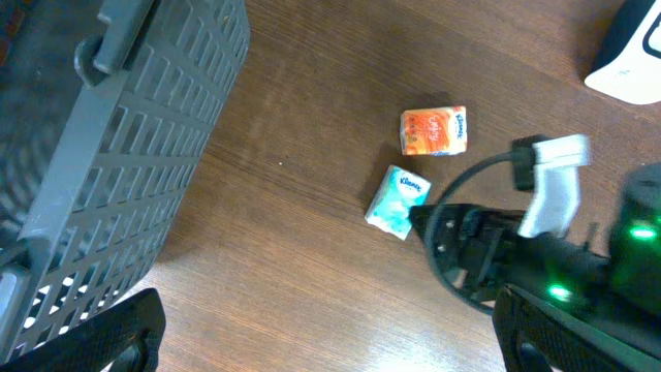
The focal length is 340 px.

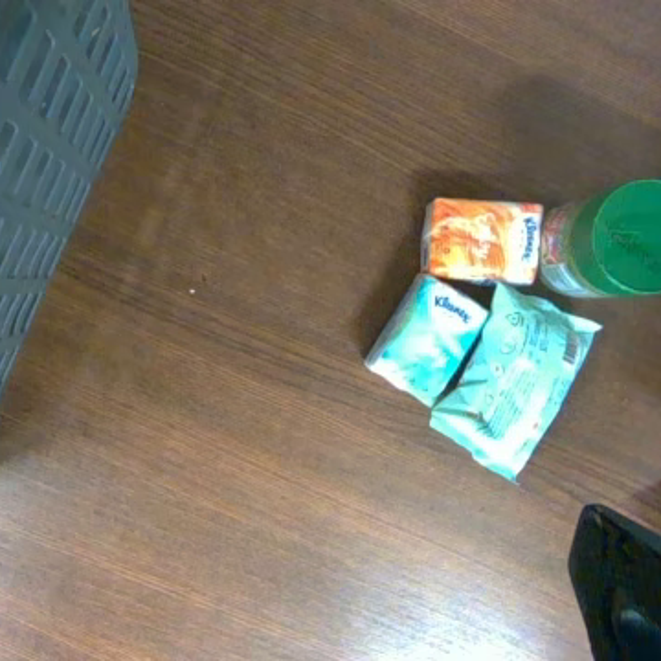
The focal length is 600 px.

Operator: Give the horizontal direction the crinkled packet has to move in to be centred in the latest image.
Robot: left
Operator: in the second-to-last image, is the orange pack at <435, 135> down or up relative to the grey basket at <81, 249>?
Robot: up
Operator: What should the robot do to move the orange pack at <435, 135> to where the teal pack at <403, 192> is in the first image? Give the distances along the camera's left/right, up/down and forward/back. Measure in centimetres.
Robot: 3.9 centimetres left; 6.7 centimetres down; 0.4 centimetres back
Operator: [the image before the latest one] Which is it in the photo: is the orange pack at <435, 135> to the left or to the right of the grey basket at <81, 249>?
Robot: right
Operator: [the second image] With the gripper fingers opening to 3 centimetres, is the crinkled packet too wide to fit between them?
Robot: yes
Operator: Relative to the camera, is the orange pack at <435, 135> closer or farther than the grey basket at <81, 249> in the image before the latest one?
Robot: farther
